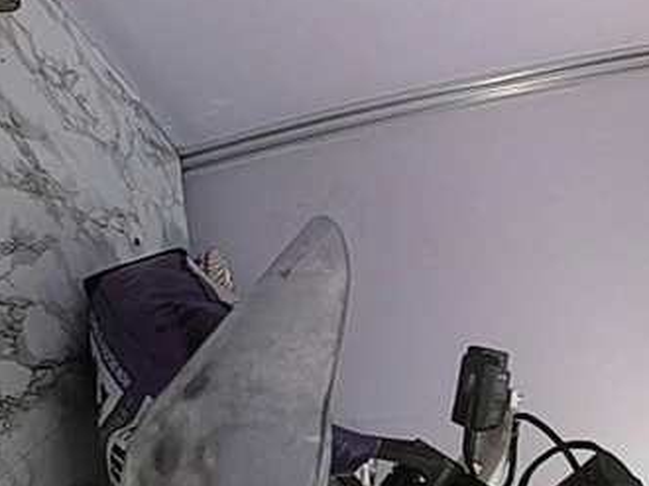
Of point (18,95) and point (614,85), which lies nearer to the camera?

Point (18,95)

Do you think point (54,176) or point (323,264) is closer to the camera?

Point (323,264)

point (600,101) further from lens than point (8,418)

Yes

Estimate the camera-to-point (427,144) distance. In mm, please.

1001 millimeters

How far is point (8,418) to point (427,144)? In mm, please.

755 millimeters

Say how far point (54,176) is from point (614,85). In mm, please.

848 millimeters

